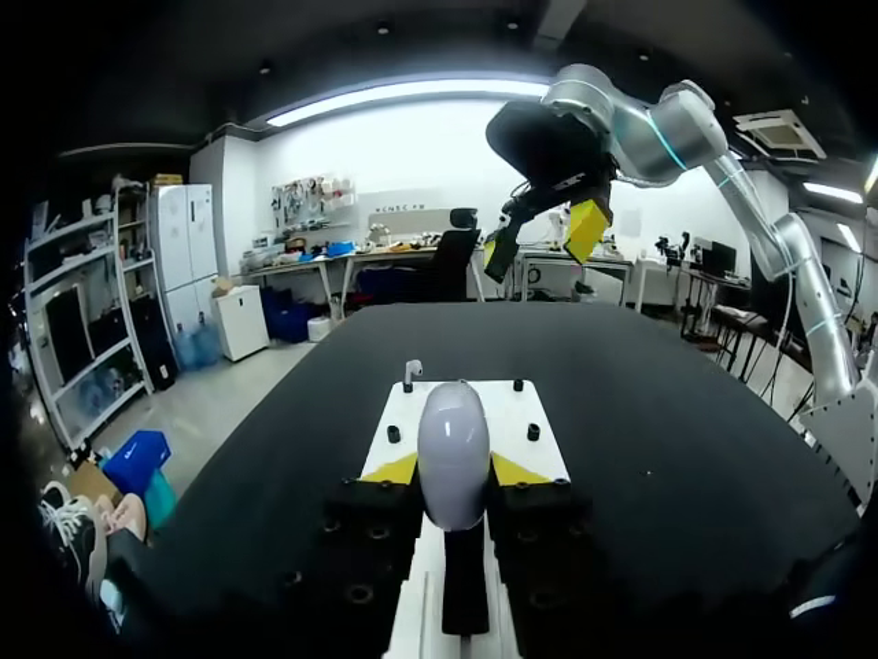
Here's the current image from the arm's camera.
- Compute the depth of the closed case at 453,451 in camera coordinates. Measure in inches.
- About 3.2 in
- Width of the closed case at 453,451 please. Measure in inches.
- About 0.9 in
